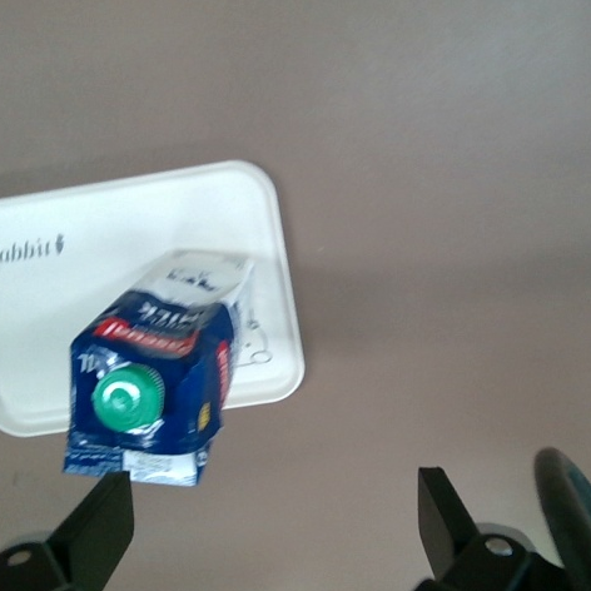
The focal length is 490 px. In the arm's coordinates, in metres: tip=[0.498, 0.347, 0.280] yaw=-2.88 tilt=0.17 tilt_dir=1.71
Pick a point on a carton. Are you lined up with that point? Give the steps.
Carton: at (148, 386)
Spot straight below the gripper: (298, 276)
Error right in the picture ≈ -0.068 m
Error up in the picture ≈ -0.004 m
Picture right, in the arm's axes = (cos(yaw), sin(yaw)) = (cos(-2.88), sin(-2.88)) = (-0.966, -0.259)
Picture up, in the arm's axes = (-sin(yaw), cos(yaw)) = (0.259, -0.966)
Move = error right * picture right + error up * picture up = -0.068 * (-0.966, -0.259) + (-0.004) * (0.259, -0.966) = (0.065, 0.021) m
Goal = tip + move = (0.498, 0.347) + (0.065, 0.021) = (0.563, 0.368) m
Distance to move = sqrt(0.065^2 + 0.021^2) = 0.068 m
Lined up (within 0.02 m)? 0.068 >= 0.02, so no
